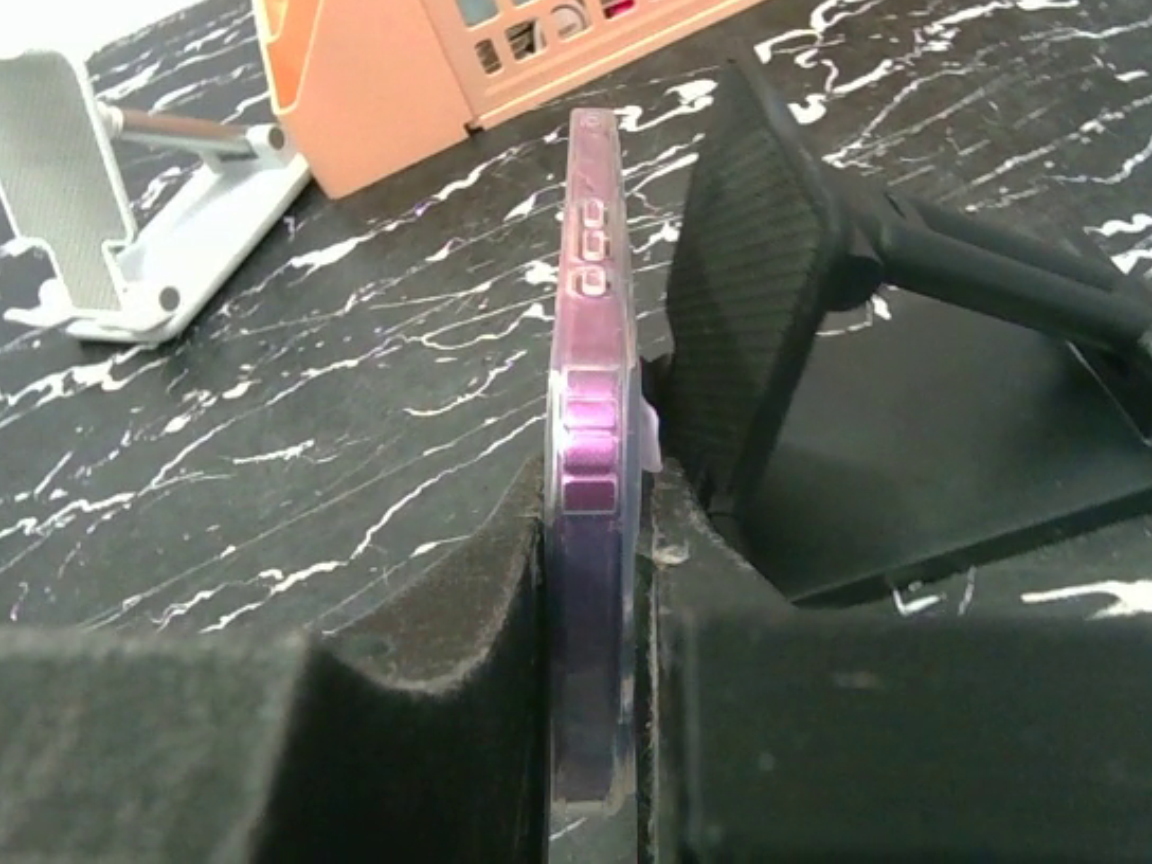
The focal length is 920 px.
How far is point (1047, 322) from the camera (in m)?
0.180
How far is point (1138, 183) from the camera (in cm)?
26.1
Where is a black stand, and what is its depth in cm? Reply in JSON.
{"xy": [992, 424], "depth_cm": 21.0}
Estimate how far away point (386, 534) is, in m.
0.246
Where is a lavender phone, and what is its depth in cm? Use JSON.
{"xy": [594, 388], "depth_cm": 10.8}
